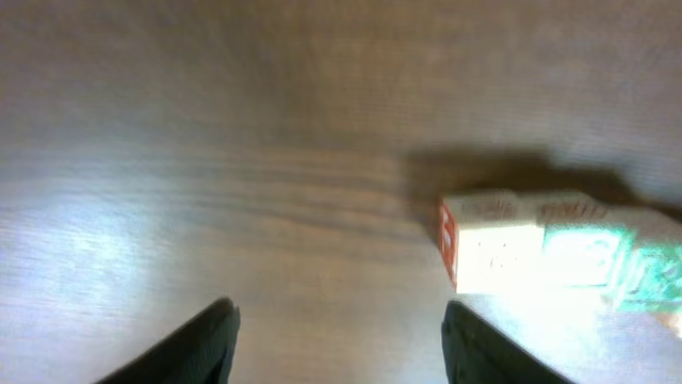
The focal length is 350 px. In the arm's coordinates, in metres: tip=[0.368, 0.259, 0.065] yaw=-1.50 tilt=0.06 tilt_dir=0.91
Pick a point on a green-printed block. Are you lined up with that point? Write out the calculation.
Green-printed block: pixel (597, 261)
Where the gripper would land: (345, 207)
Gap right in the image ≈ 0.094 m
Gap up in the image ≈ -0.004 m
Image right, in the arm's axes = (cos(yaw), sin(yaw)) = (cos(-1.50), sin(-1.50)) = (0.071, -0.997)
Image up, in the arm's axes = (-sin(yaw), cos(yaw)) = (0.997, 0.071)
Move = gap right × image right + gap up × image up = 0.094 × (0.071, -0.997) + (-0.004) × (0.997, 0.071) = (0.003, -0.094) m
Goal = tip + move = (0.368, 0.259) + (0.003, -0.094) = (0.371, 0.165) m
Distance to move = √(0.003² + (-0.094)²) = 0.094 m
Lined up (within 0.02 m)? 0.094 ≥ 0.02, so no
